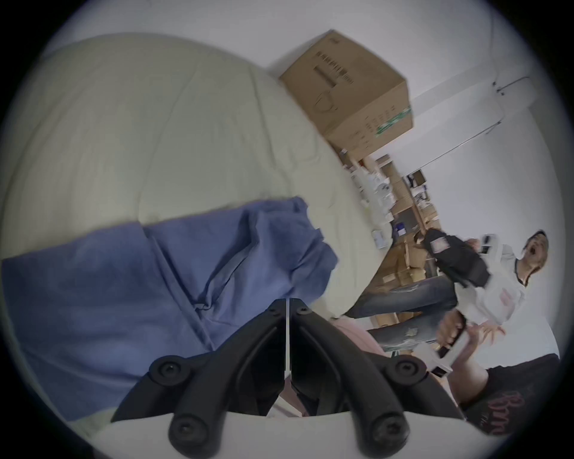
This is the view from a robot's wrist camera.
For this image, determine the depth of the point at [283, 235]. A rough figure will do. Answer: approx. 26 cm
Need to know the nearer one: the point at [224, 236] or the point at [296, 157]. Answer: the point at [224, 236]
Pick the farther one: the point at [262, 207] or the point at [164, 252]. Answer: the point at [262, 207]
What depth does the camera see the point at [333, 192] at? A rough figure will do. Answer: approx. 51 cm
